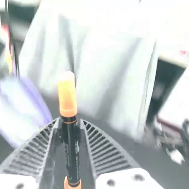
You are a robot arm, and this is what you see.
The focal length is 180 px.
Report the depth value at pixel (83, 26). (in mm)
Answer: 564 mm
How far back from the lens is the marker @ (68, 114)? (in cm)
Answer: 11.7 cm
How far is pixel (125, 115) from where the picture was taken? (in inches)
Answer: 22.9 in
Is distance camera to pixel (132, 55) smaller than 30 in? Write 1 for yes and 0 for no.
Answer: 1
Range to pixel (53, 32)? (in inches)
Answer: 22.6 in
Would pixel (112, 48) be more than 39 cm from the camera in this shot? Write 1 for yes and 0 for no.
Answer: 1
